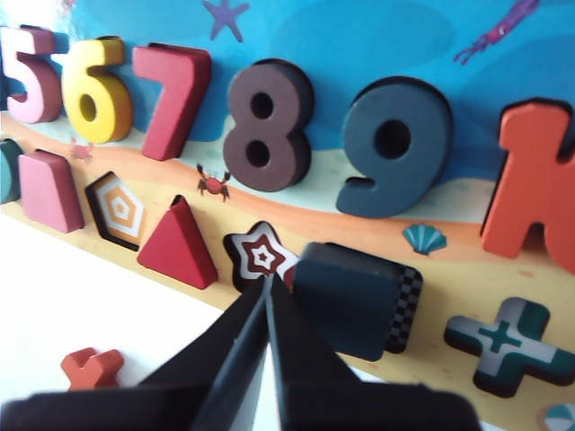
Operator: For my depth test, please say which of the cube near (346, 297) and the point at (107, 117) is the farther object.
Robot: point at (107, 117)
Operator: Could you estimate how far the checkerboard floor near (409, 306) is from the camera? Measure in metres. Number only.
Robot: 0.138
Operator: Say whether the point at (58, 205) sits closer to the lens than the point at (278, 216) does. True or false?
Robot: False
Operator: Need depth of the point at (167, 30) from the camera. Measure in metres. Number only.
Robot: 0.140
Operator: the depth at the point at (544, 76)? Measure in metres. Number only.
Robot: 0.097
